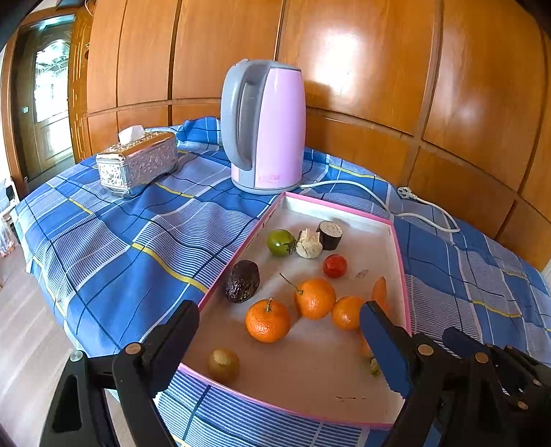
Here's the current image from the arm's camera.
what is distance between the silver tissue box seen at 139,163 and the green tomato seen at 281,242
About 33 cm.

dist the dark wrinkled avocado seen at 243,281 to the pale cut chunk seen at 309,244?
About 10 cm.

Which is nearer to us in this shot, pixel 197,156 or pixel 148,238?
Pixel 148,238.

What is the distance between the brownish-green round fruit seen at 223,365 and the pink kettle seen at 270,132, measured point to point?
About 33 cm.

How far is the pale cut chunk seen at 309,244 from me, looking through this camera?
About 26 cm.

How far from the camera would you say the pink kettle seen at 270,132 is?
About 34 cm.

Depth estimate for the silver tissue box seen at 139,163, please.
About 37 cm.

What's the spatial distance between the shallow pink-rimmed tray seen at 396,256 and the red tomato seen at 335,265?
About 9 cm.

